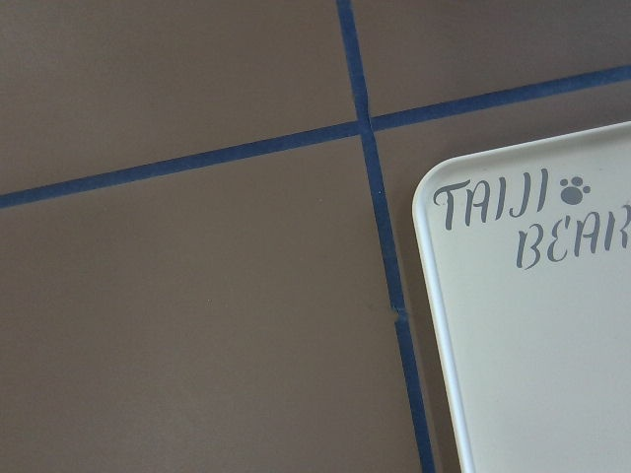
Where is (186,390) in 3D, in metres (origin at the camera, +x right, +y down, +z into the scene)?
(-0.098, 0.115, 0.347)

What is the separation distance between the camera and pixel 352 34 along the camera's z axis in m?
0.314

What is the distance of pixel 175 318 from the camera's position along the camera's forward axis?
0.342 metres

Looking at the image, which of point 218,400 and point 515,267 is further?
point 218,400

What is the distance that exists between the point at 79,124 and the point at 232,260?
14.9cm

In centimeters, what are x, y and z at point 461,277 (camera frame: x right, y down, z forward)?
(10.2, 2.7, 32.1)

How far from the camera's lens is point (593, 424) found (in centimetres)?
32.3

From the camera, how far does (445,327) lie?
0.323 m

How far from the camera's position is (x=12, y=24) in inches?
12.95

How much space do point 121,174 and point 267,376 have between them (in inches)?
7.22

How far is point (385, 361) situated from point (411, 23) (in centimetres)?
23.7

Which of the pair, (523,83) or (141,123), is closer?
(523,83)

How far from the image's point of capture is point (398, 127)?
0.318m

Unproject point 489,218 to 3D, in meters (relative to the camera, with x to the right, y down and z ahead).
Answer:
(0.119, -0.014, 0.316)

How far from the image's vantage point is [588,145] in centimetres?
30.6

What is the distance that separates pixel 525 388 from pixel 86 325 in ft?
1.069

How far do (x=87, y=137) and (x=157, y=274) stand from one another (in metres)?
0.112

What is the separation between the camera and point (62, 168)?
0.337 m

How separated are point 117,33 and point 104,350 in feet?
0.763

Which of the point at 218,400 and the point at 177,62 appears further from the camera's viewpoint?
the point at 218,400

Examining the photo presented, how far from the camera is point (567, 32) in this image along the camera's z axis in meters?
0.304
